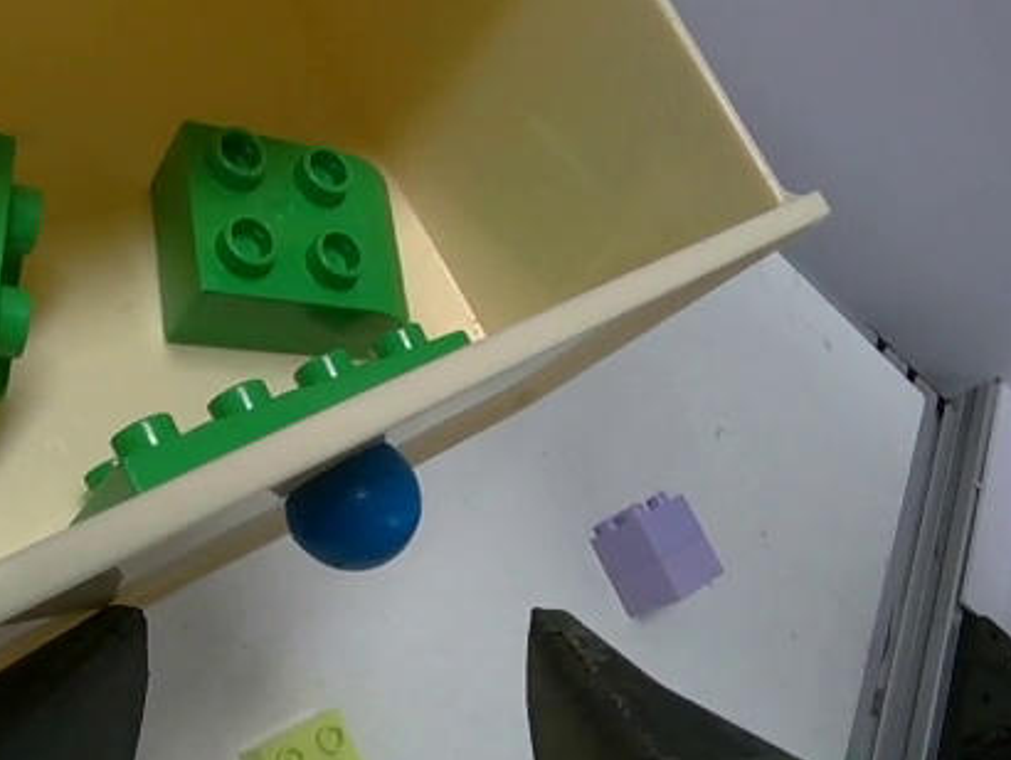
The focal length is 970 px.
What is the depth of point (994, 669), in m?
0.519
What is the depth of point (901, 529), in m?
0.538
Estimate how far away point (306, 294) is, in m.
0.164
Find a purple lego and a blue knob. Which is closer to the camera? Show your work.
Purple lego: pixel (657, 553), depth ≈ 40.0 cm
Blue knob: pixel (353, 512), depth ≈ 12.7 cm
Depths: 12.7 < 40.0
Closer to the camera: blue knob
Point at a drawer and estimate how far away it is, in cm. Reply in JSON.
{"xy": [578, 178], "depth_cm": 16.6}
